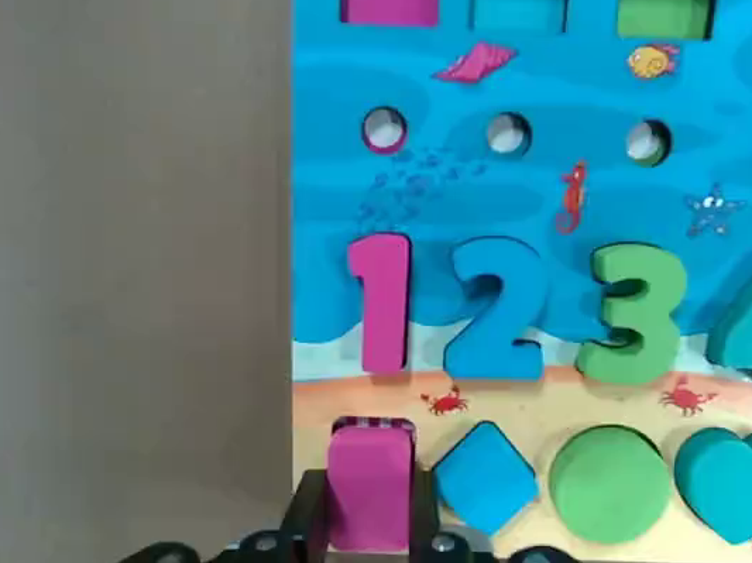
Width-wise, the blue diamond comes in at three centimetres.
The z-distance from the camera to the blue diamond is sixteen centimetres.
